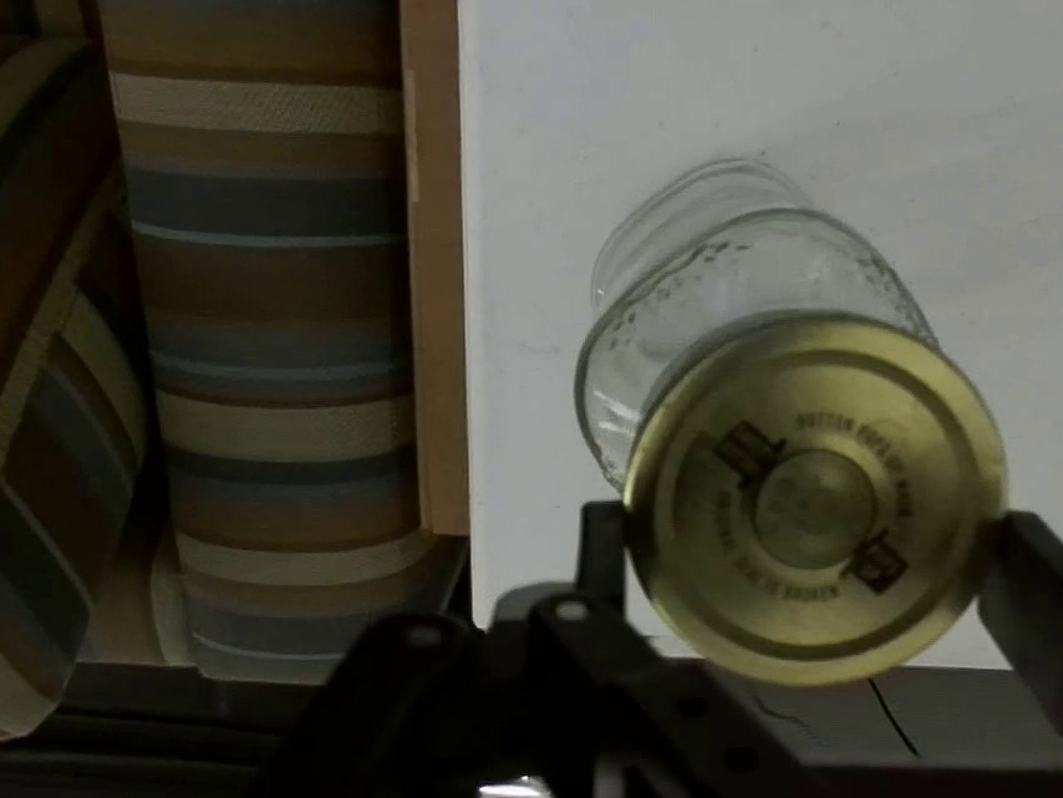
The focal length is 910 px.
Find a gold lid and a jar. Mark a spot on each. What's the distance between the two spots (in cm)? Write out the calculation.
Gold lid: at (813, 496), depth ~ 15.8 cm
Jar: at (791, 431), depth ~ 15.7 cm
Difference across the image ~ 1.2 cm
Depth difference = 15.8 - 15.7 = 0.1 cm
Total distance = sqrt(difference across the image**2 + depth difference**2) = sqrt(1.2**2 + 0.1**2) = 1.2 cm
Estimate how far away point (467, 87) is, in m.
0.307
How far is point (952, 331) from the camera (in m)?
0.344
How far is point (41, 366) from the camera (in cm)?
37.2
